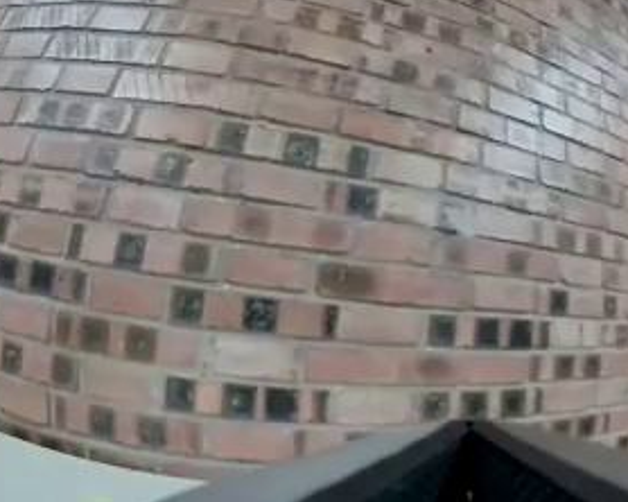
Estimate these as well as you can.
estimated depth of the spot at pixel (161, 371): 18 in
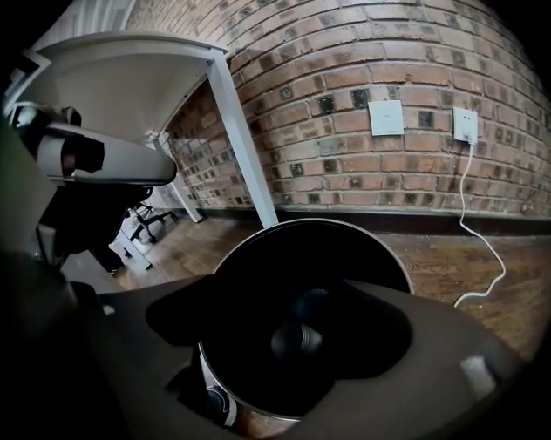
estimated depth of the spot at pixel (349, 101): 9 in
